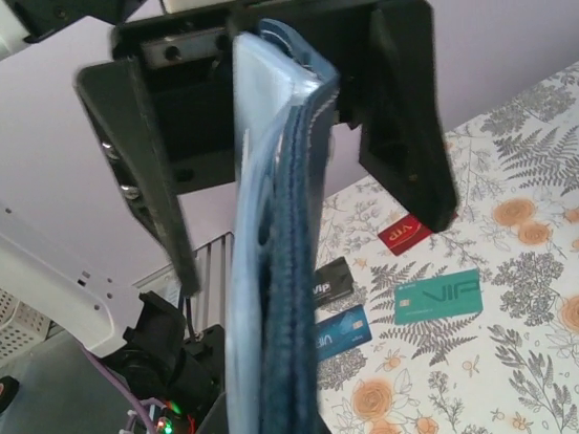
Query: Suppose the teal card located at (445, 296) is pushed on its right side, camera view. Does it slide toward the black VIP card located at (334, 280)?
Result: yes
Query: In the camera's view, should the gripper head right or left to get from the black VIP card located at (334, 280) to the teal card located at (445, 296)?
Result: right
